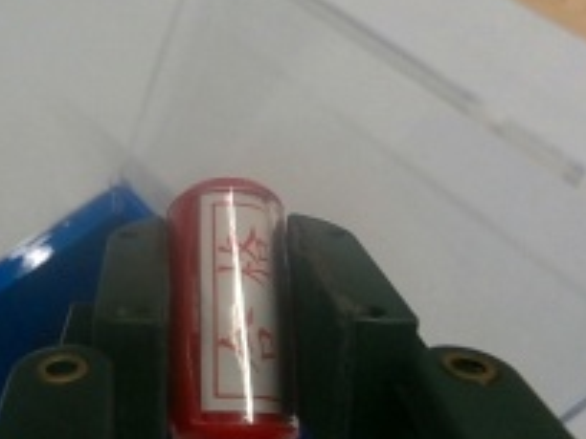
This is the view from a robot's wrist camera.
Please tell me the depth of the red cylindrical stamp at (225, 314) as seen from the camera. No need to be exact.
90 millimeters

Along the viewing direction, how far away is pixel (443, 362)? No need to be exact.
75 millimeters

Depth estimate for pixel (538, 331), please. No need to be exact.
219 millimeters

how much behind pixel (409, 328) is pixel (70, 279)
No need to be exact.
102 millimeters

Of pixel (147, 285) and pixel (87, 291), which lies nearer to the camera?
Pixel (147, 285)

